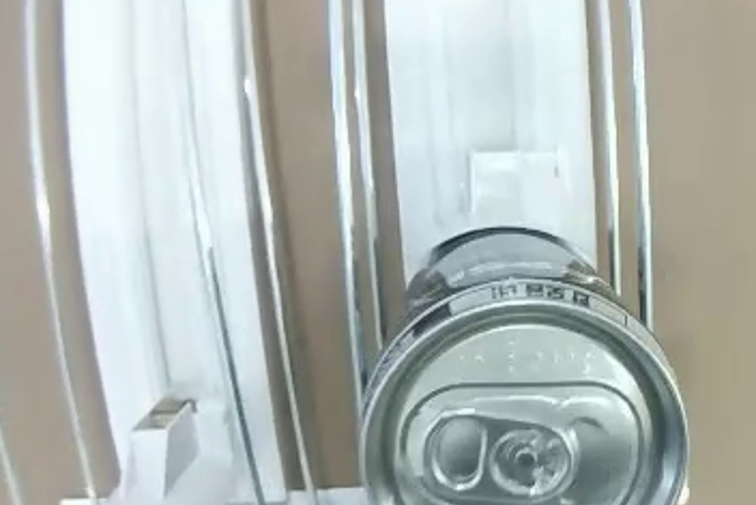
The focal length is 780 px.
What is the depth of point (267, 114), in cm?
24.6
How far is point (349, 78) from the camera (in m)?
0.24
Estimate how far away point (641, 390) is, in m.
0.13
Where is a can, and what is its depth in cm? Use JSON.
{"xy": [522, 452], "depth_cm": 12.7}
